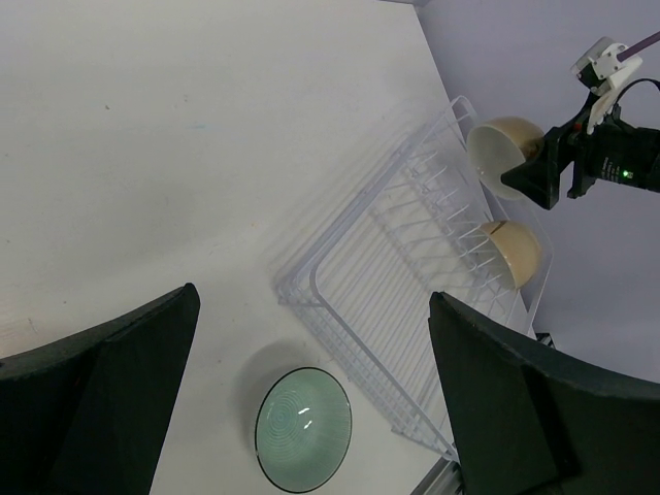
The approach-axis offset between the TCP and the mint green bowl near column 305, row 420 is 55 millimeters.
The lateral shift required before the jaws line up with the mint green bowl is 20 millimeters to the left.
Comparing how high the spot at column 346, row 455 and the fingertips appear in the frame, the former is lower.
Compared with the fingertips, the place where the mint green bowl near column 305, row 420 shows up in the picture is lower.
